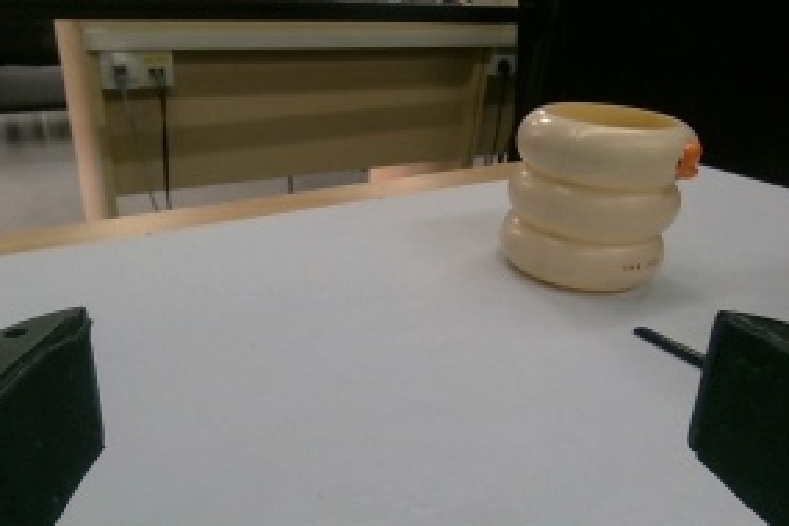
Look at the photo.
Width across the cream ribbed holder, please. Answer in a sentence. The cream ribbed holder is roughly 3.8 inches across.
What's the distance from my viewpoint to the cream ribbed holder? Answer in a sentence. The distance between the lens and the cream ribbed holder is 12.9 inches.
